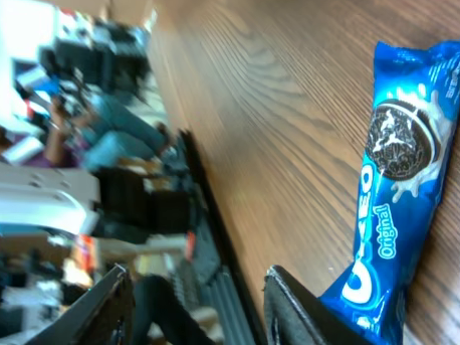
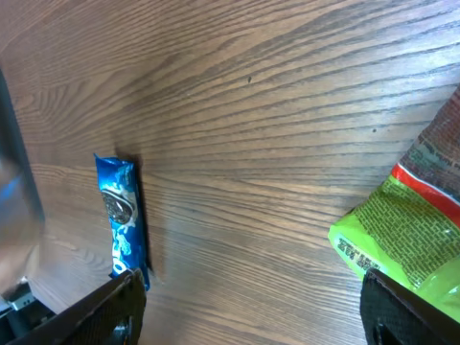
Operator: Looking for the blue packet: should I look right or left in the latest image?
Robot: left
